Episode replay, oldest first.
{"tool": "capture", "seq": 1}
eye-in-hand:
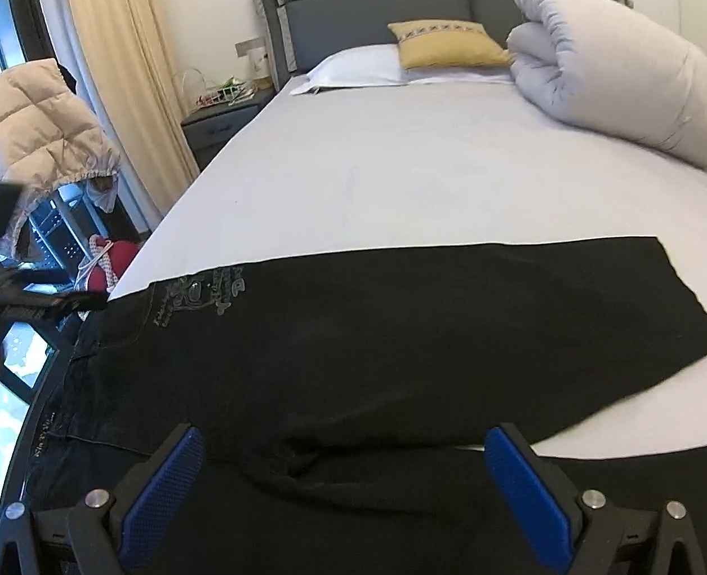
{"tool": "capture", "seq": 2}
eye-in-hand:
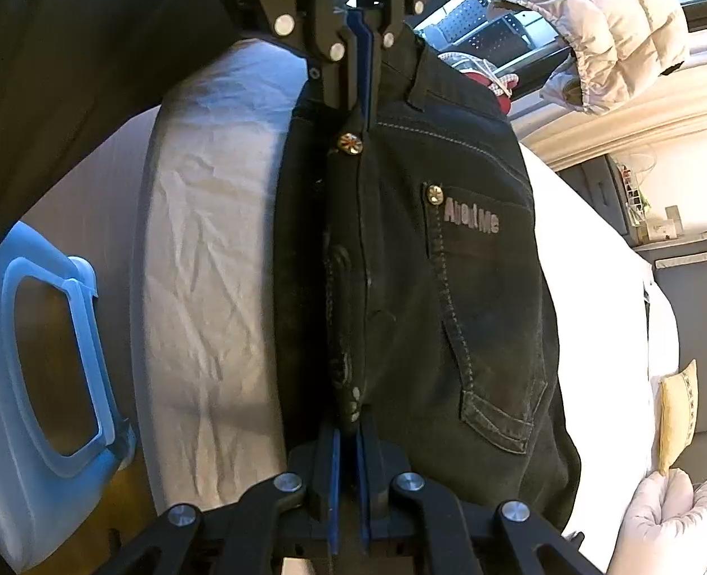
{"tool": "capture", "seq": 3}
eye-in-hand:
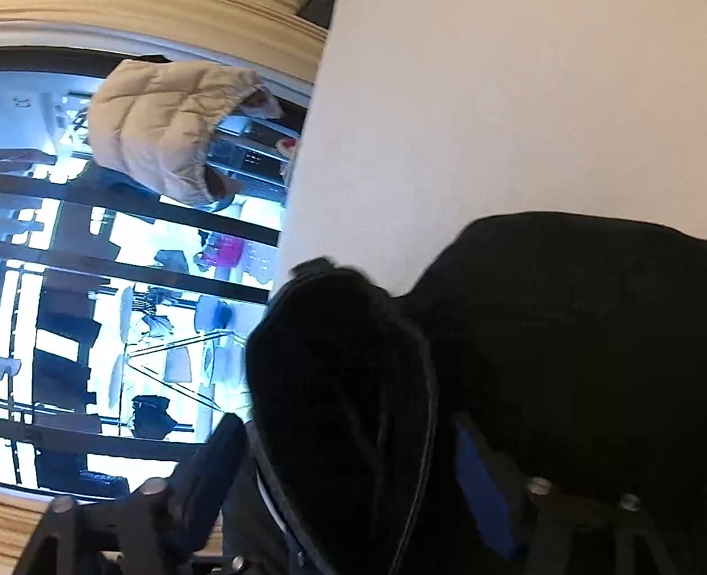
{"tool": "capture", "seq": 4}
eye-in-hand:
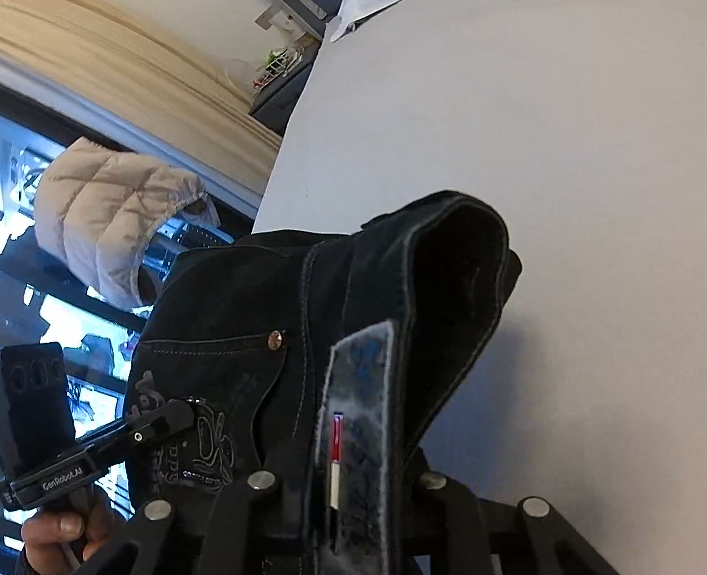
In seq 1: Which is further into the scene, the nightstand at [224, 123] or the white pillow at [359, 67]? the nightstand
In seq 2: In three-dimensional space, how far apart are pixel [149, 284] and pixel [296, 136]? 3.7 in
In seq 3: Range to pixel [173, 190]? 40.8 in
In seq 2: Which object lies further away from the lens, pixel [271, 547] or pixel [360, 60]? pixel [360, 60]
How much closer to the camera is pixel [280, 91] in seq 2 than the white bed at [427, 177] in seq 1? 13.4 in
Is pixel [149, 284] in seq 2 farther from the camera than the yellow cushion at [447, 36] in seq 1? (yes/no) no
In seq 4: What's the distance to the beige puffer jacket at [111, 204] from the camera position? 34.4 in
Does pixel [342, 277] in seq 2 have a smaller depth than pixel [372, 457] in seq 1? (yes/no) yes
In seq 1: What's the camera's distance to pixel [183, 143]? 59.3 in
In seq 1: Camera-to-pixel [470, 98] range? 33.8 in
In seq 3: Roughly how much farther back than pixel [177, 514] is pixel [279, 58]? 49.5 in
